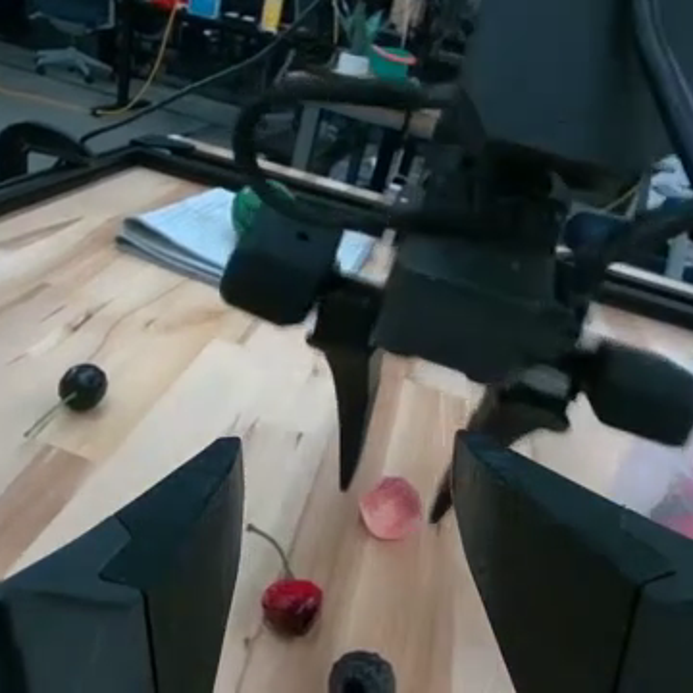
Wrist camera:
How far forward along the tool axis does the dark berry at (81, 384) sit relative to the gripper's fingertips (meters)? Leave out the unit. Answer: 0.202
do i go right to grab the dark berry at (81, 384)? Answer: no
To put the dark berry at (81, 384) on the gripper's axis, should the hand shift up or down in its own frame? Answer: down
